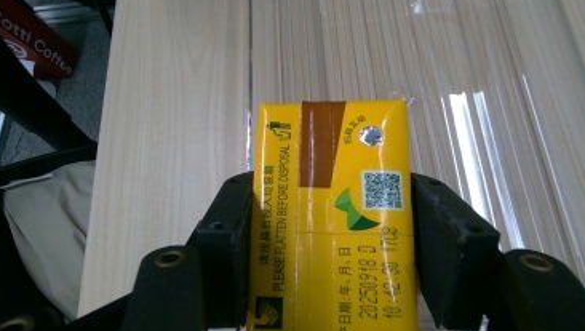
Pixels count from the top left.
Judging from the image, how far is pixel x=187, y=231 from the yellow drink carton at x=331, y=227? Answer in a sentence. The segment joining pixel x=187, y=231 and the yellow drink carton at x=331, y=227 has a length of 15.3 cm.
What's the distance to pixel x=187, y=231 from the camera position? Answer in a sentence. The camera is separated from pixel x=187, y=231 by 20.7 cm.
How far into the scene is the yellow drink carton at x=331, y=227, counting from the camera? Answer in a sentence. Looking through the camera, the yellow drink carton at x=331, y=227 is about 7.4 cm away.
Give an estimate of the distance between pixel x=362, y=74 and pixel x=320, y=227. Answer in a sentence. Pixel x=362, y=74 and pixel x=320, y=227 are 17.3 cm apart.
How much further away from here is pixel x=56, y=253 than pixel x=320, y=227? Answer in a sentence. Compared with pixel x=320, y=227, pixel x=56, y=253 is farther from the lens by 23.8 cm.
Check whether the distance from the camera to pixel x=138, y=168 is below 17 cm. Nope.
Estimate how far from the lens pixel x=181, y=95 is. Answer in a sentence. The distance between the lens and pixel x=181, y=95 is 24.1 cm.
